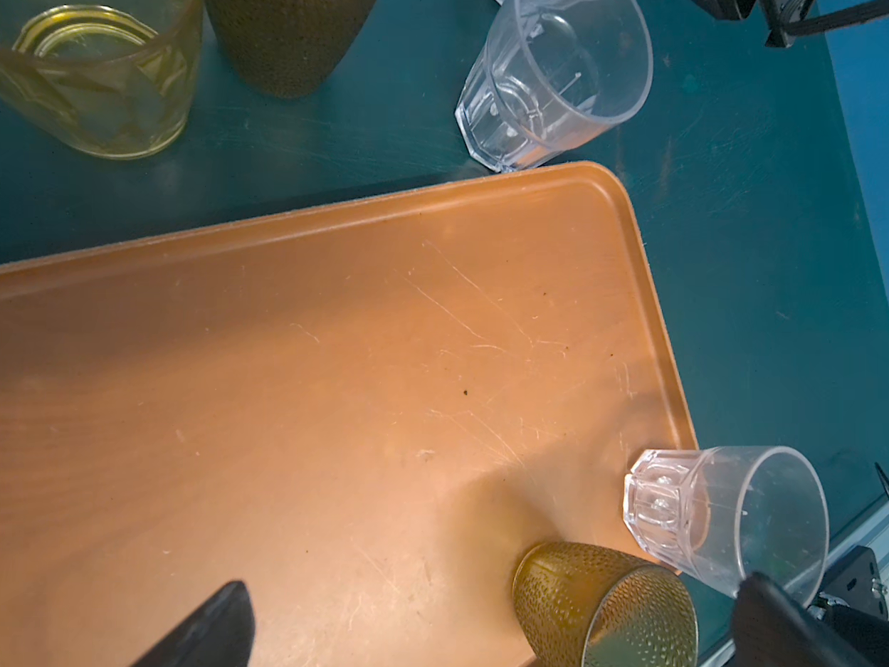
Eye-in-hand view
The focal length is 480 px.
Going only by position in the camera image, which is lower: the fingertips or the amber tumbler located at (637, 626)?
The amber tumbler located at (637, 626)
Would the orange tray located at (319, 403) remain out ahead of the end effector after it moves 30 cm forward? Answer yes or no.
No
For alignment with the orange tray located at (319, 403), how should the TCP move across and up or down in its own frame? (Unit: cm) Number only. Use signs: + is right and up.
[-8.4, -5.3]
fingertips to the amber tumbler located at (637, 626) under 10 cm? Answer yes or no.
No
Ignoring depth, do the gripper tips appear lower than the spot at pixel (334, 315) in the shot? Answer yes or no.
Yes
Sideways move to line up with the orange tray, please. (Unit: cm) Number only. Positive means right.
-8.4
